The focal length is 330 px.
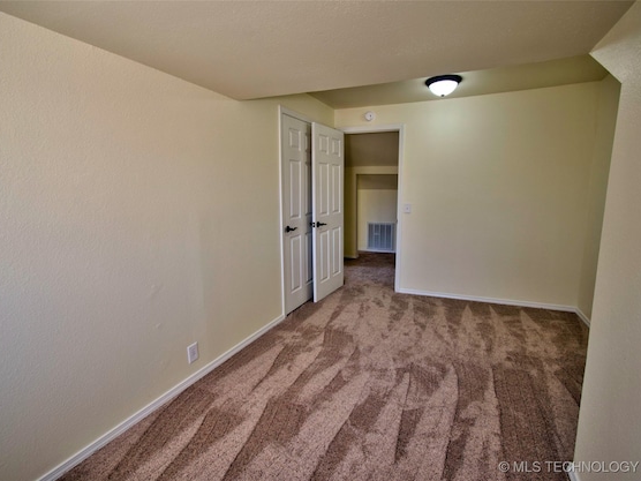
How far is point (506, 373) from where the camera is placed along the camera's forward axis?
89.5 inches

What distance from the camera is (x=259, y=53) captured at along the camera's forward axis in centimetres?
162

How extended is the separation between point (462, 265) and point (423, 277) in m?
0.47

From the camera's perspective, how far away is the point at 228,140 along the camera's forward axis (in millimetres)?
2465

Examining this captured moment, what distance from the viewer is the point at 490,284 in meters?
3.65

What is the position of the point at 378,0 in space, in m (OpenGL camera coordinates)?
(0.21, 0.84, -1.15)

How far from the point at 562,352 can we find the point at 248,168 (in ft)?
9.50

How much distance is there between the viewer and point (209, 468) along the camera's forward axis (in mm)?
1574

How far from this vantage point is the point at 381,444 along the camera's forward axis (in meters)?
1.67

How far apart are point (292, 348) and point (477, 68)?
2.32m

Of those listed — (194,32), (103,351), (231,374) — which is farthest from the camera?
(231,374)

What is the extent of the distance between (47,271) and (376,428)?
5.78 ft

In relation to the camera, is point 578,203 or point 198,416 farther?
point 578,203

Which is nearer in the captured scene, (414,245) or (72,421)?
(72,421)

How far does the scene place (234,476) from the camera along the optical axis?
1.53m

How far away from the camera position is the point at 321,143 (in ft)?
11.7

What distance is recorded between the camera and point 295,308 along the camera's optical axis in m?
3.55

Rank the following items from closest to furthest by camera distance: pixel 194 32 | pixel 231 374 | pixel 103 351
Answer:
pixel 194 32, pixel 103 351, pixel 231 374

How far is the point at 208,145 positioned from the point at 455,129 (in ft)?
8.67

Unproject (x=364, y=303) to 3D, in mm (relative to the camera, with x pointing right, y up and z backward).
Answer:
(507, -714, -3696)

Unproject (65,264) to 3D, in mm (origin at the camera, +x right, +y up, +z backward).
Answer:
(-1156, -109, -1548)

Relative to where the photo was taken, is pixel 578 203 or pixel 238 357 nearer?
pixel 238 357

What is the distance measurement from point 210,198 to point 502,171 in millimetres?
2953
